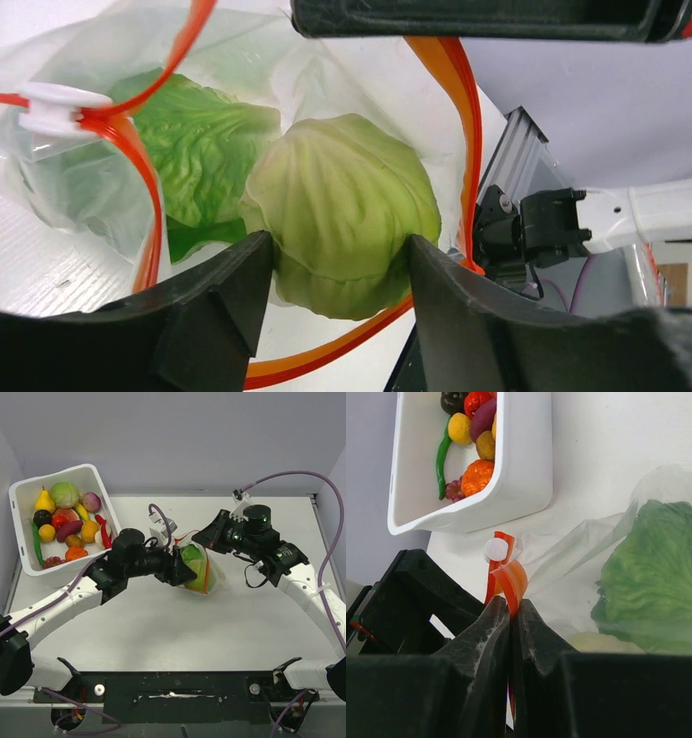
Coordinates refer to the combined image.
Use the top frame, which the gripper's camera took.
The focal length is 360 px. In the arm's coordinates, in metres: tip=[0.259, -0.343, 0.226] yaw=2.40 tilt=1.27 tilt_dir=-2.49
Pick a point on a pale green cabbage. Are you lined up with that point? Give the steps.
Pale green cabbage: at (343, 197)
Where the gripper would land if it went straight down: (339, 239)
Gap right in the picture ≈ -0.012 m
Gap up in the picture ≈ 0.010 m
Picture right, in the arm's axes = (cos(yaw), sin(yaw)) = (cos(2.40), sin(2.40)) = (-0.737, 0.675)
Picture up, in the arm's axes = (-sin(yaw), cos(yaw)) = (-0.675, -0.737)
Move = gap right × picture right + gap up × picture up = -0.012 × (-0.737, 0.675) + 0.010 × (-0.675, -0.737) = (0.002, -0.015) m
New position = tip + move = (0.259, -0.343) + (0.002, -0.015) = (0.261, -0.358) m
Distance to move = √(0.002² + (-0.015)²) = 0.015 m
Lined up (within 0.02 m)? 0.015 < 0.02, so yes
